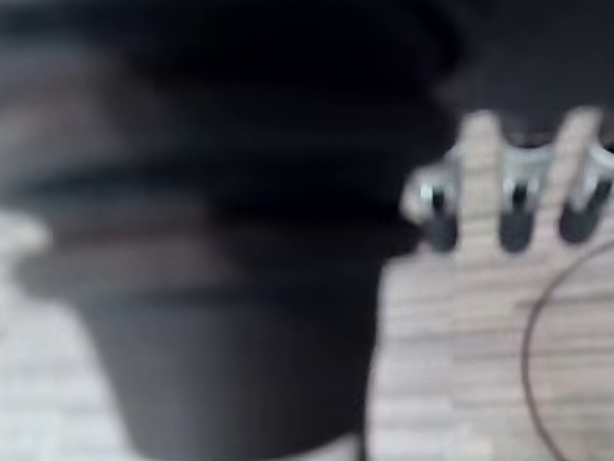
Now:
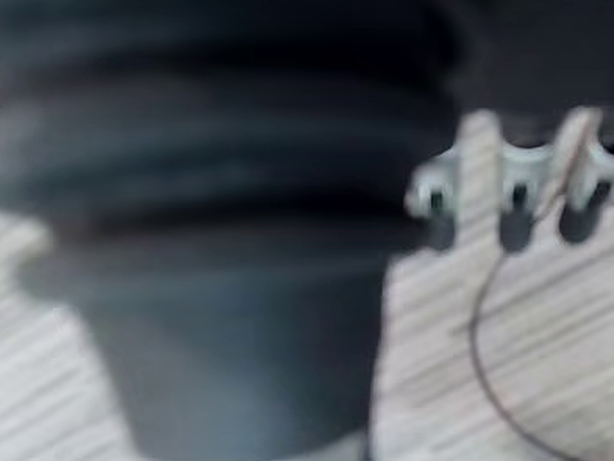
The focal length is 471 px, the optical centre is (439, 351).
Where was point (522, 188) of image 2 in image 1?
on the gripper
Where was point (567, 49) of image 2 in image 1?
on the gripper
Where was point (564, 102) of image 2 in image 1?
on the gripper
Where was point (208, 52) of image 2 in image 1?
on the gripper
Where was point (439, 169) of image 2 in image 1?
on the gripper
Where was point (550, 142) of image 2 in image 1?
on the gripper
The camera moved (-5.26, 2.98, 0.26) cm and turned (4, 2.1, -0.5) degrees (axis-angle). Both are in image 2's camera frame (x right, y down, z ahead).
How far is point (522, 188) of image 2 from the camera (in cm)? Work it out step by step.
Same point in image 1: it moves with the camera, so can't triangulate
Depth by eye ≈ 16.1 cm
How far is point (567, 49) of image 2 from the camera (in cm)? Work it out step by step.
Same point in image 1: it moves with the camera, so can't triangulate
Depth by eye ≈ 6.6 cm
